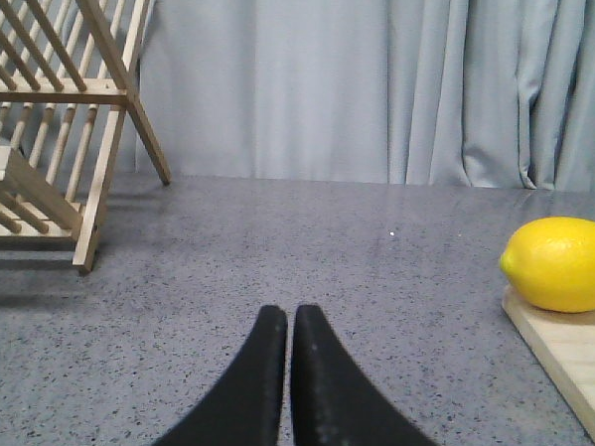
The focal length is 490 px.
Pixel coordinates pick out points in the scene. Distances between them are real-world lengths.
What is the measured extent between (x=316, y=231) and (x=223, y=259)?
115mm

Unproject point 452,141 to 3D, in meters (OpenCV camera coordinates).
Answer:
(0.214, -0.113, 0.676)

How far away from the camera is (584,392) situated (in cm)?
26.4

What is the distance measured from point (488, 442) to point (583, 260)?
0.129m

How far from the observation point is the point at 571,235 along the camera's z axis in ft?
1.038

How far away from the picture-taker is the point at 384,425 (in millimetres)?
67

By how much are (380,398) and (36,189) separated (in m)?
0.340

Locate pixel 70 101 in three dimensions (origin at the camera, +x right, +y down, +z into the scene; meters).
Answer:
(-0.220, -0.117, 0.469)

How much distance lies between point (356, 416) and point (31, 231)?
40.2 centimetres

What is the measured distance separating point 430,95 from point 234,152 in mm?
282

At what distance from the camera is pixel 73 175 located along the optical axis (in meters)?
0.455

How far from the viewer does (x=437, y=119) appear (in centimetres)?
66.3

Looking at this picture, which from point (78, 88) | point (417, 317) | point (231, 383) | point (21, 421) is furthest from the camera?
point (78, 88)

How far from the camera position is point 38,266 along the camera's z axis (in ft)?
1.386

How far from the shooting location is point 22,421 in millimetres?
259

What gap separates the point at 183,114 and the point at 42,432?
49.5 centimetres

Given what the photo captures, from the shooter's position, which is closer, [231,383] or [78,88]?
[231,383]

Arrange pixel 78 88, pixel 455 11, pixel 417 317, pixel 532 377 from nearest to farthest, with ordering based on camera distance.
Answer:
1. pixel 532 377
2. pixel 417 317
3. pixel 78 88
4. pixel 455 11

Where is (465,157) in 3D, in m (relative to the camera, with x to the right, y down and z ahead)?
(0.239, -0.094, 0.699)

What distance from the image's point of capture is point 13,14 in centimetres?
38.7

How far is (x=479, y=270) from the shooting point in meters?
0.443

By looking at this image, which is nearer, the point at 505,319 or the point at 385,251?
the point at 505,319

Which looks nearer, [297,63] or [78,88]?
[78,88]
